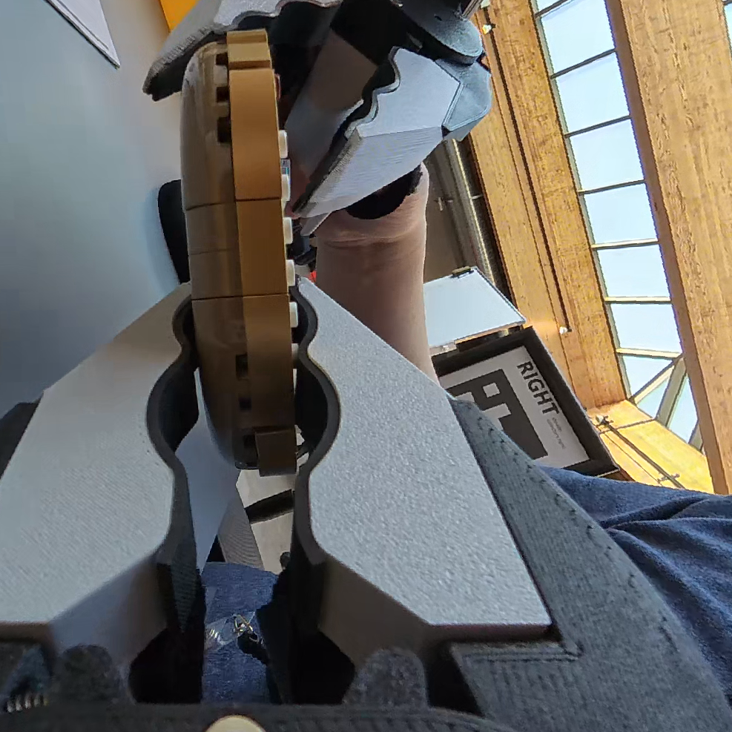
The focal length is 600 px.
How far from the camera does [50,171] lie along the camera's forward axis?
219mm

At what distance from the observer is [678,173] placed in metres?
4.49

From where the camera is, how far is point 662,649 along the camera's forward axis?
0.07m

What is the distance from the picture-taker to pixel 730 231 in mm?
4623

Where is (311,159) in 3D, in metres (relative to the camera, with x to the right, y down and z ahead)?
(-0.026, -0.087, 0.242)

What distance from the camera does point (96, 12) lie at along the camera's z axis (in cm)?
32.7

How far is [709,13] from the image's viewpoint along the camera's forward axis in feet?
13.89

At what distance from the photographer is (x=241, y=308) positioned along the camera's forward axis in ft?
0.33

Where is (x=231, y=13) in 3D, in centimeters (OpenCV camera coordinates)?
(-3.8, -9.6, 15.2)

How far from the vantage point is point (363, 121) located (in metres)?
0.16

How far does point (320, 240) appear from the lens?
33.9 cm

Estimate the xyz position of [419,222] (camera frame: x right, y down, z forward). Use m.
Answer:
(0.023, -0.080, 0.328)
